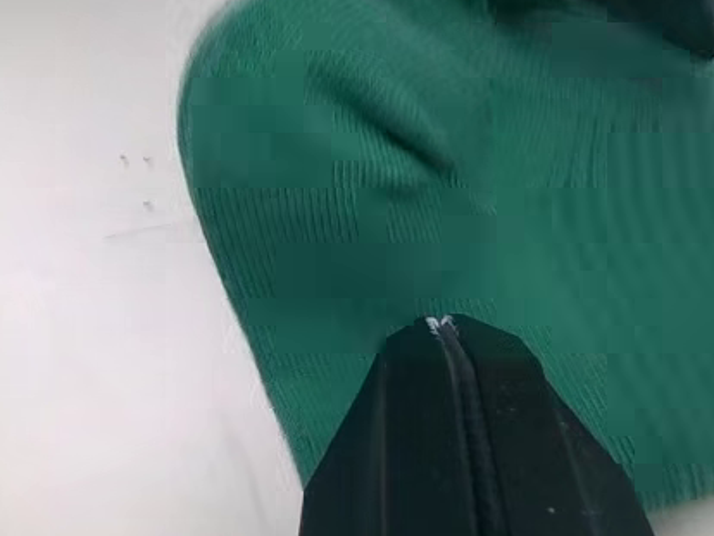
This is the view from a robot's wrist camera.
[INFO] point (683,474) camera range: 9 cm.
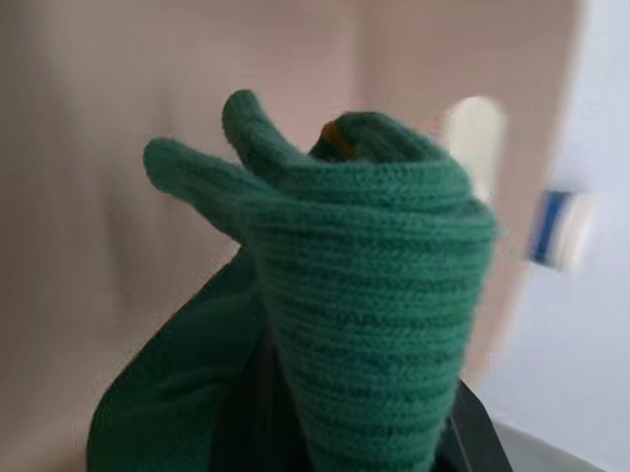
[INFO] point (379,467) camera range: 5 cm.
